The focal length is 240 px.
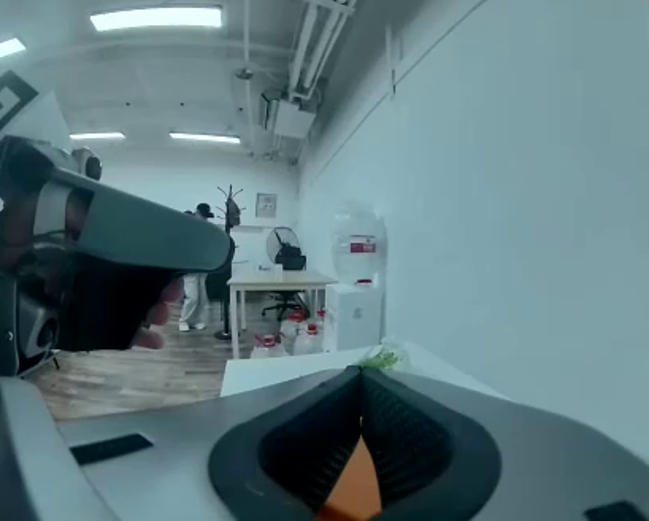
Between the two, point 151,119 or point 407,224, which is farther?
point 151,119

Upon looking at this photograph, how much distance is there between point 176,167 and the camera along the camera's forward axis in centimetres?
470.7

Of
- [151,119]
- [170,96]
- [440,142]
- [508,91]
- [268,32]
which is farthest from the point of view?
[151,119]

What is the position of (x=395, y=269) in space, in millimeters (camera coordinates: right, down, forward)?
(404, 52, 1320)

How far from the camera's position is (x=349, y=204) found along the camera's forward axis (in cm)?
147.2

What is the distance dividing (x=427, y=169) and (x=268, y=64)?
115.83 inches

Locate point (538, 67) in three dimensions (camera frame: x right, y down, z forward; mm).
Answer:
(641, -602, 431)

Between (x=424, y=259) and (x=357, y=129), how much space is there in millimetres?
1468

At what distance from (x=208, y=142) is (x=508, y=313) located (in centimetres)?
577.1

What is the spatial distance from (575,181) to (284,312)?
3.96 meters

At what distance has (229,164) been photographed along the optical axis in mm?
4946

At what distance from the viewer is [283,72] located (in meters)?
2.68

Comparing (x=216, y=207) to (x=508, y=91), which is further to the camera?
(x=216, y=207)

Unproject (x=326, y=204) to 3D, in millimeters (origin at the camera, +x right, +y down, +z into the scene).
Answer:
(12, -701, 2944)

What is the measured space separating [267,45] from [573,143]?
11.125 feet

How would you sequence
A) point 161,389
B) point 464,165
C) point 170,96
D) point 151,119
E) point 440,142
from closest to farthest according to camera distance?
point 464,165, point 440,142, point 161,389, point 170,96, point 151,119

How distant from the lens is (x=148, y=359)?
80.00 inches

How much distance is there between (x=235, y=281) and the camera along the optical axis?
2125 mm

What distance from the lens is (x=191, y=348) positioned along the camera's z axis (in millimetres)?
2418

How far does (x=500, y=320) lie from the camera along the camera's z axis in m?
0.65

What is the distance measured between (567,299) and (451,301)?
1.516 ft

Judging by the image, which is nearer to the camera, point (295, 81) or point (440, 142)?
point (440, 142)

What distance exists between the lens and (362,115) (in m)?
1.84
